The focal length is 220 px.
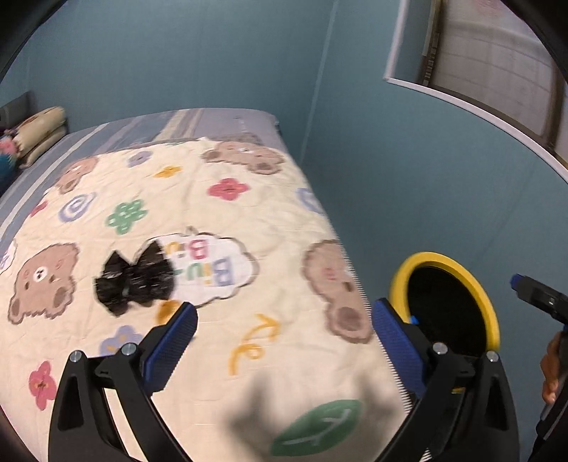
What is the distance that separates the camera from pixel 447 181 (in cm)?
47.7

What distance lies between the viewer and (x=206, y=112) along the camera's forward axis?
1.135 meters

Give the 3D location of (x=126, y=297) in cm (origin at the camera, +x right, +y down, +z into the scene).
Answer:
(-22.1, 7.9, 24.0)

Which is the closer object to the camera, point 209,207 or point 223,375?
point 223,375

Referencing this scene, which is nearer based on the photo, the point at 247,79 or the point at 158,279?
the point at 158,279

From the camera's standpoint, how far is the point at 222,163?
0.514 metres

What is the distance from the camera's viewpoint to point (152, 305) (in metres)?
0.252

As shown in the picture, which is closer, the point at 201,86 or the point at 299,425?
the point at 299,425

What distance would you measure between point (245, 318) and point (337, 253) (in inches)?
7.60

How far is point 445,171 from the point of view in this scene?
479mm

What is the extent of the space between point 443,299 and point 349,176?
0.790 meters

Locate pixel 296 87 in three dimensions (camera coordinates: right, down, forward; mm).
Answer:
(95, -1112, 1297)

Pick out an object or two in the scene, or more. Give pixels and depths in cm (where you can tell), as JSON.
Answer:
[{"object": "crumpled black wrapper", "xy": [135, 281], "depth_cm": 24.3}, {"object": "window", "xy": [497, 46]}, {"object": "small orange scrap", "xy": [167, 309], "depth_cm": 24.4}, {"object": "bear-print quilt", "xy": [249, 178], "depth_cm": 48.3}]

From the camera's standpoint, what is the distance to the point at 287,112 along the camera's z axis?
1429 millimetres

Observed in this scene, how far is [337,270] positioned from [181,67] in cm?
161.6

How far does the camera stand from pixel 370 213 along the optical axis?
87.2cm

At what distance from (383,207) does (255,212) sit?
0.591 m

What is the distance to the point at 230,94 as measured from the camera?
4.112 ft
